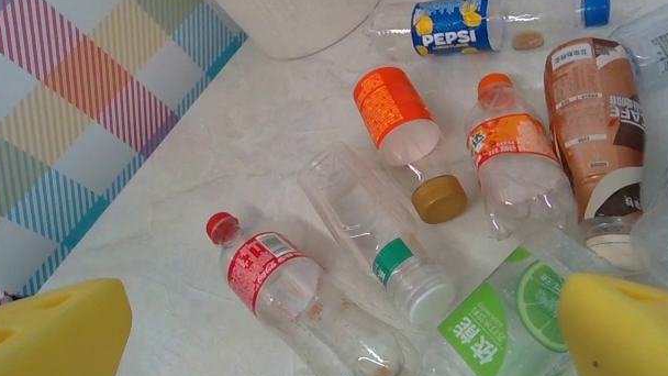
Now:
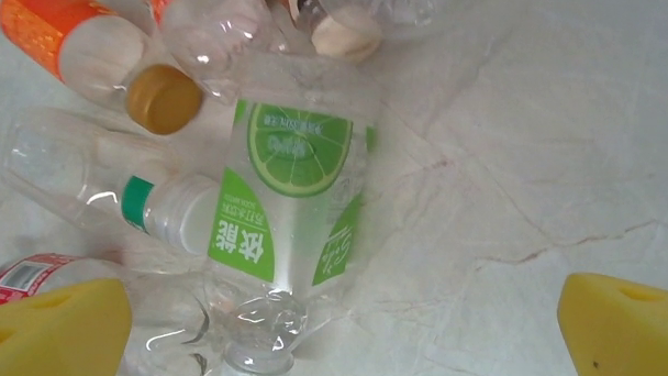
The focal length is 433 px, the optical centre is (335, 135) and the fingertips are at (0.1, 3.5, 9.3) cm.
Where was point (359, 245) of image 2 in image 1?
out of view
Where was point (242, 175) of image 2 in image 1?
[501, 299]
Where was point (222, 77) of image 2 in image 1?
[510, 222]
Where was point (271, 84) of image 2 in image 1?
[560, 257]
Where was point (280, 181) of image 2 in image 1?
[533, 324]
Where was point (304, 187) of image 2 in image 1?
[549, 341]
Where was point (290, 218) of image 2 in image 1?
[526, 353]
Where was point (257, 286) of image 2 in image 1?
out of view
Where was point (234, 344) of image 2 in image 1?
out of view
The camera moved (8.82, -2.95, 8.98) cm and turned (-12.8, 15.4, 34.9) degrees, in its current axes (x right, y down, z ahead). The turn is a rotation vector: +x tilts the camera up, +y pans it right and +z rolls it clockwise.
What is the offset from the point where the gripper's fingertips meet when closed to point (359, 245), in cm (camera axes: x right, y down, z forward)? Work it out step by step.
Match in image 1: out of view, so can't triangulate
Estimated depth ~ 21.8 cm
Right of the camera = (x - centre x) * depth / focal length = (359 - 335) * 21.8 / 433 = 1.2 cm
Down from the camera = (y - centre y) * depth / focal length = (245 - 135) * 21.8 / 433 = 5.5 cm
From the fingertips = (right, down, depth) - fingertips = (1.2, 5.5, 21.8) - (0.1, 3.5, 9.3) = (1.1, 2.0, 12.5) cm
Would the fingertips close on that exact spot? no
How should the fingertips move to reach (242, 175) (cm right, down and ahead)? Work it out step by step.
Match in image 1: (501, 299)
Lens distortion: small
Without the rotation = (501, 299) rotated by (12.8, -15.4, -34.9) degrees = (409, 115)
Parallax in x = 409 - 242 = 167 px
Pixels from centre = 409 - 335 = 74 px
Depth = (focal length * move right - pixels from centre * move ahead) / parallax = (433 * 8.82 - 74 * 8.98) / 167 = (3819.06 - 664.52) / 167 = 3154.54 / 167 = 18.9 cm
Right of the camera = (x - centre x) * depth / focal length = (242 - 335) * 18.9 / 433 = -4.1 cm
Down from the camera = (y - centre y) * depth / focal length = (175 - 135) * 18.9 / 433 = 1.7 cm
From the fingertips = (right, down, depth) - fingertips = (-4.1, 1.7, 18.9) - (0.1, 3.5, 9.3) = (-4.2, -1.8, 9.6) cm
Would the fingertips close on that exact spot? no
